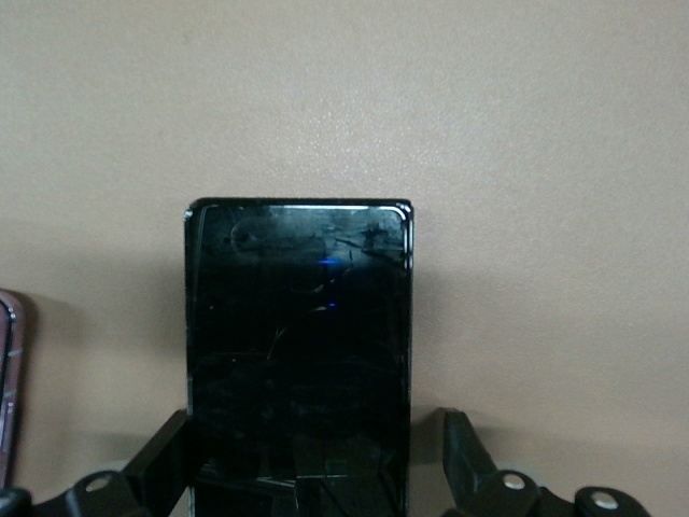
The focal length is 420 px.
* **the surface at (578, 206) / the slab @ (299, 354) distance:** 103 mm
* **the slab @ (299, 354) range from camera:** 122 mm
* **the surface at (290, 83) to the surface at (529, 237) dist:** 93 mm
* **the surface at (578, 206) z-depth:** 138 mm
